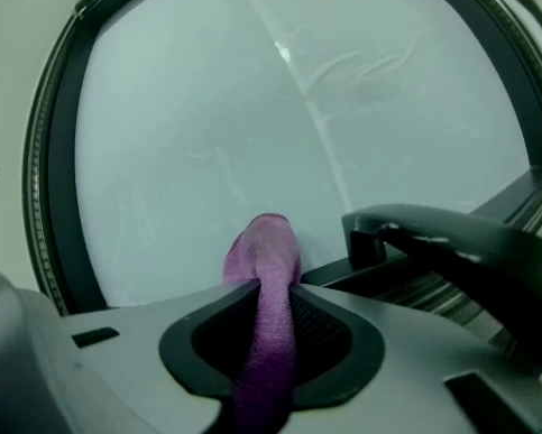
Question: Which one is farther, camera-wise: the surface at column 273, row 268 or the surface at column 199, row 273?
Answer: the surface at column 199, row 273

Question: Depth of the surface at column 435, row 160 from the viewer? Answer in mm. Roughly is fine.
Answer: approx. 124 millimetres

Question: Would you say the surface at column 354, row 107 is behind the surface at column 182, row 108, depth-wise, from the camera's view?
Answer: nope

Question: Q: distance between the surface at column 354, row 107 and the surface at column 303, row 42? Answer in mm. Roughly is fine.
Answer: approx. 96 millimetres

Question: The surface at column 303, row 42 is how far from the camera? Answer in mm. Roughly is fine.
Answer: approx. 126 millimetres

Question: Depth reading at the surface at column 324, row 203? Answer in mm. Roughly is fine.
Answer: approx. 148 millimetres

